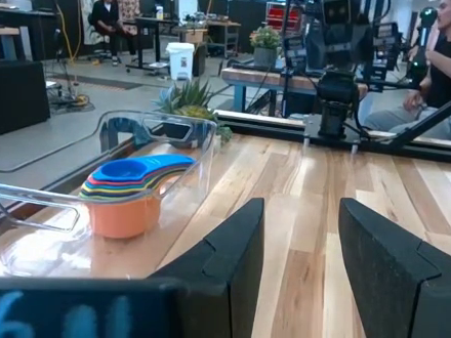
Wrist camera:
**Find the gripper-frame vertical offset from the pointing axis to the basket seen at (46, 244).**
0.161 metres down

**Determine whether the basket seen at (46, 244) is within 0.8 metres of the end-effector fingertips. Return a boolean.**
True

